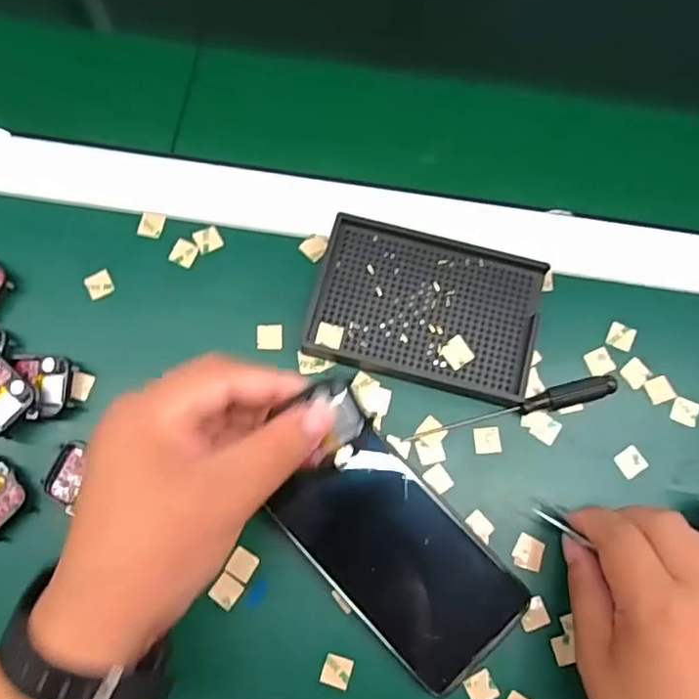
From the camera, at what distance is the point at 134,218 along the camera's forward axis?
405 mm

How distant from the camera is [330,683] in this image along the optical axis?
33.3 cm

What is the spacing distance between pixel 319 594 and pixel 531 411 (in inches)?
6.53

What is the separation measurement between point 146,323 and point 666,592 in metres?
0.32

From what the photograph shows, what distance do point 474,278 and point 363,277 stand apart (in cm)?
7.0

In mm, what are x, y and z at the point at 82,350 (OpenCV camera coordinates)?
(-168, 1, 381)

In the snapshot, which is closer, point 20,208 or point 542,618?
point 542,618

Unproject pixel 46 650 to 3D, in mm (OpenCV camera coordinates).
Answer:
(-114, 113, 226)

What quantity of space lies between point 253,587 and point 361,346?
0.505 ft

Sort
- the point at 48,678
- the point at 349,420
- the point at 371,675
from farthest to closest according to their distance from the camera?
the point at 371,675 → the point at 349,420 → the point at 48,678

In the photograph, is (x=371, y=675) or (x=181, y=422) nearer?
(x=181, y=422)

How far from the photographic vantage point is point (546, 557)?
348 mm

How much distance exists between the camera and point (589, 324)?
1.274 feet

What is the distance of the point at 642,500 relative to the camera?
14.13 inches

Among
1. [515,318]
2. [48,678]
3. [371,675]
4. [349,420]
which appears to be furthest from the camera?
[515,318]

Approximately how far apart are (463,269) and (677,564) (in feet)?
0.65

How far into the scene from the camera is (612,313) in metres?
0.39

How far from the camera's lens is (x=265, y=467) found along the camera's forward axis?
25.2cm

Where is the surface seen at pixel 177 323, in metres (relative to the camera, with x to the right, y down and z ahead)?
(-0.110, -0.017, 0.386)

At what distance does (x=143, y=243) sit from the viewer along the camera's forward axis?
399mm

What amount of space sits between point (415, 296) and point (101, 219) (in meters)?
0.22

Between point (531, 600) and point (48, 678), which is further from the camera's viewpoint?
point (531, 600)

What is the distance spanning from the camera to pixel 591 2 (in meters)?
1.24
